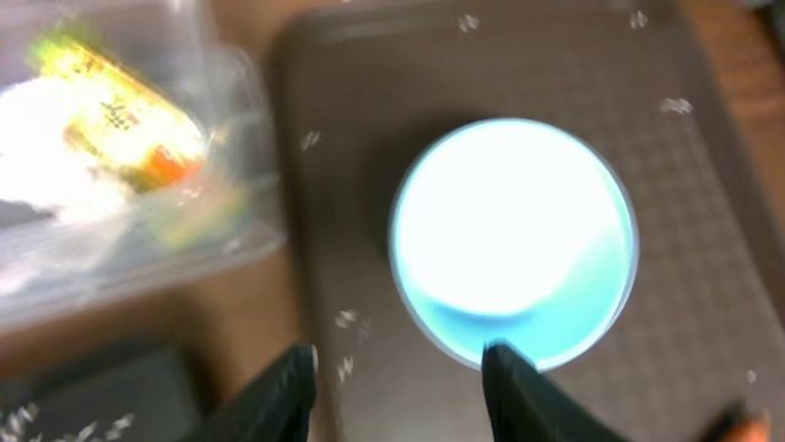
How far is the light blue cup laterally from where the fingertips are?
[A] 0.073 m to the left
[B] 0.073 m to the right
B
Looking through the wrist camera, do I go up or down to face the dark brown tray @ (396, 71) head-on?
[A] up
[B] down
A
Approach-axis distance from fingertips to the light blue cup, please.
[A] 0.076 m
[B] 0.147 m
B
